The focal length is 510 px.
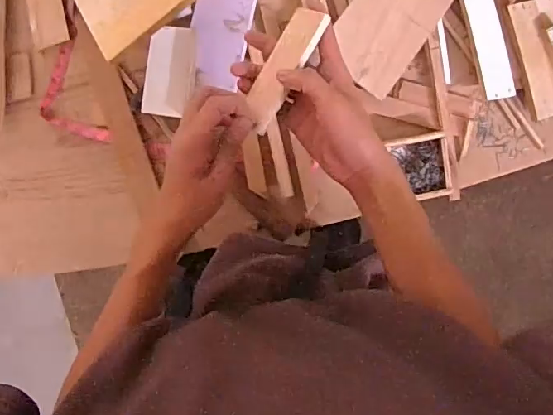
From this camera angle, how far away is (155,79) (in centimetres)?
69.5

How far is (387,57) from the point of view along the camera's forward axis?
71.5cm

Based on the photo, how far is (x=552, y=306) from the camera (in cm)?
177.4

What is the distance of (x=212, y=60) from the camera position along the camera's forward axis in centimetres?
69.9

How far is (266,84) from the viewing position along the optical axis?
0.46 metres

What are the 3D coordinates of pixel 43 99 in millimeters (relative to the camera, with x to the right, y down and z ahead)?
(-370, -160, 735)

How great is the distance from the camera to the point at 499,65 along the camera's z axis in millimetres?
710

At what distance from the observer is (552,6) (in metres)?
0.71

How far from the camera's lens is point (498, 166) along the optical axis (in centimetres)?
77.0

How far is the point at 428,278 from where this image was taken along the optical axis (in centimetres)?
47.7

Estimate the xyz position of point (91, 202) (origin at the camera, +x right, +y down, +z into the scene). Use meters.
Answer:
(-0.284, 0.000, 0.754)
